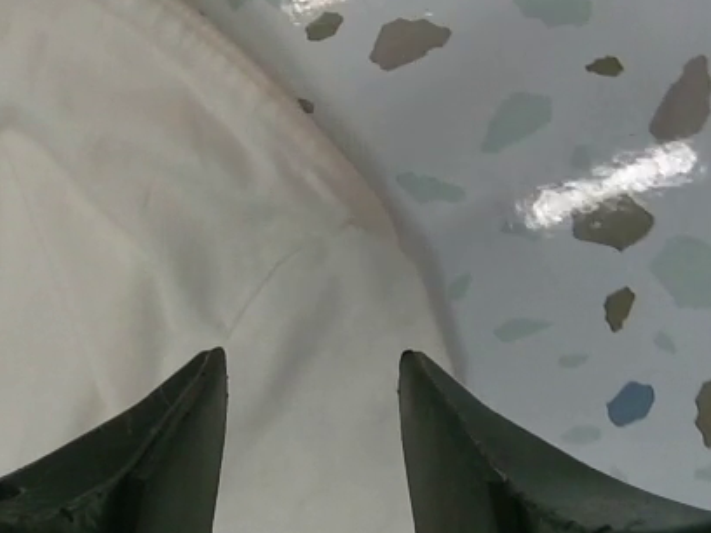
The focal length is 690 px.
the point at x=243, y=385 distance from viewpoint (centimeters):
22.5
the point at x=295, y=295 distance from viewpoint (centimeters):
21.1
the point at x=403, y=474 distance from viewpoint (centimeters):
22.8
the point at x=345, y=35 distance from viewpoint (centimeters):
18.5
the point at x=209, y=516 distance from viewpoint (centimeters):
12.4
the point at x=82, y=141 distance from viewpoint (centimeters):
20.3
